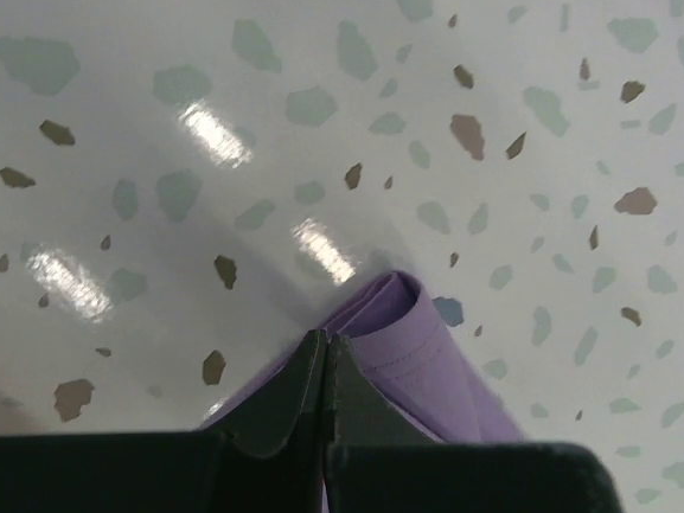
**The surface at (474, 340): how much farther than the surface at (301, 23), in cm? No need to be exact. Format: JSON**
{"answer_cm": 3}

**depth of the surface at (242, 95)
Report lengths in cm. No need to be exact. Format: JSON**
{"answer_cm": 17}

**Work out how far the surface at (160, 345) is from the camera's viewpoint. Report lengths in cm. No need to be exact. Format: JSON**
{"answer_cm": 17}

